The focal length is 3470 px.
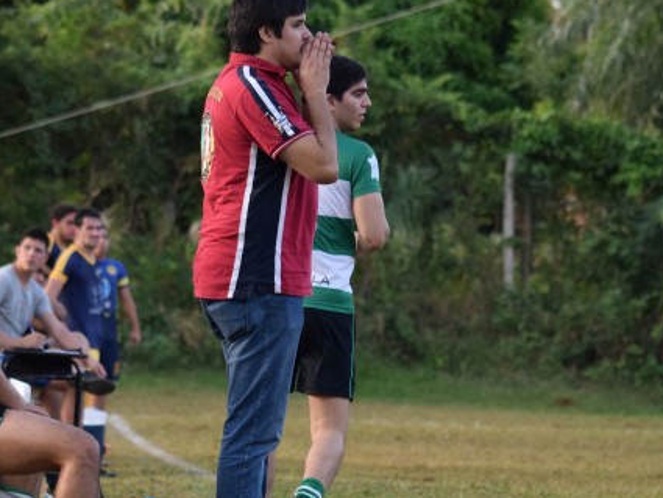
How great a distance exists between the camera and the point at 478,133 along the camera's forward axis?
53652mm

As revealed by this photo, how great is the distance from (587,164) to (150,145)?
7.52 metres

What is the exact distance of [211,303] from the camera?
12.5 meters

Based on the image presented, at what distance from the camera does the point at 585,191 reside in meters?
52.9

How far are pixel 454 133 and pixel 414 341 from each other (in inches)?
168

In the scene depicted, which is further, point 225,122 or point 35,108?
point 35,108

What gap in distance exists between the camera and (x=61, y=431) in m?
11.6

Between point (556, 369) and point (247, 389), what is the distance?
38.2 m

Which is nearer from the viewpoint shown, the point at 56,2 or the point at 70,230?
the point at 70,230

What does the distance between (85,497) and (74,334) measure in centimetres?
1119

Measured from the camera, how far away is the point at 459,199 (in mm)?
52922

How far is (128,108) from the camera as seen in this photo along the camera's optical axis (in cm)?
5571

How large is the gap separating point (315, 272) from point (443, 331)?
36.7 metres

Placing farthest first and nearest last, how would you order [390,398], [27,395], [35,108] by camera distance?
[35,108]
[390,398]
[27,395]

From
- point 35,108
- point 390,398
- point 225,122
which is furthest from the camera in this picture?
point 35,108

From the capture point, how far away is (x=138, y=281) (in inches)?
2064

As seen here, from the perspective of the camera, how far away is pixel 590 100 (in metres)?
57.7

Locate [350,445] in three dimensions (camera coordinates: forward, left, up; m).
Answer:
(31.16, -0.17, -1.77)

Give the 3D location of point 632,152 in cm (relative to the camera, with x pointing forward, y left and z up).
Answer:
(5172, -448, 144)

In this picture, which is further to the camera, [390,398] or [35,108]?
[35,108]

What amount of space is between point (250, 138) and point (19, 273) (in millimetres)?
10678

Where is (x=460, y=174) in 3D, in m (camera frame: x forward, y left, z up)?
(53.39, -1.99, 1.15)

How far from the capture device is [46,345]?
2209cm
